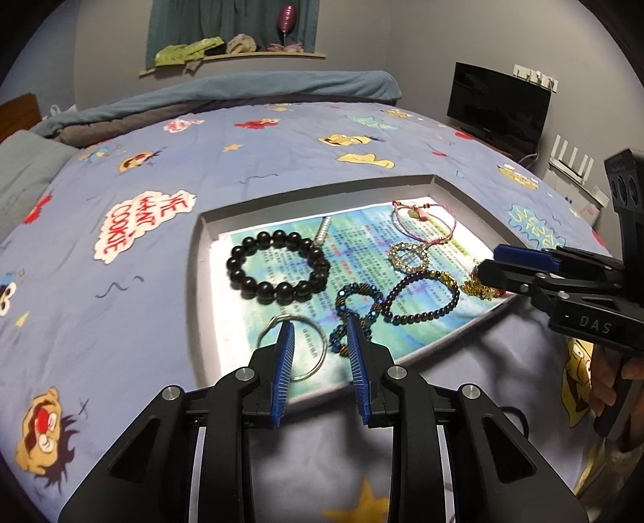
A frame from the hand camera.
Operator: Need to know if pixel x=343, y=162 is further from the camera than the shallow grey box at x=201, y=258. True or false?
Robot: True.
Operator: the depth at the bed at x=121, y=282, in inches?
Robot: 7.2 in.
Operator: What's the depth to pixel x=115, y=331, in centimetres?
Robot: 14.8 cm.
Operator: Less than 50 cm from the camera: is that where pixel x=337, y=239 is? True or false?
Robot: True.
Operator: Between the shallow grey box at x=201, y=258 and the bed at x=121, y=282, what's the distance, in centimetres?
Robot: 9.5 cm.
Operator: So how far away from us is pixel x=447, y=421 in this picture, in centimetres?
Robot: 6.0 cm.
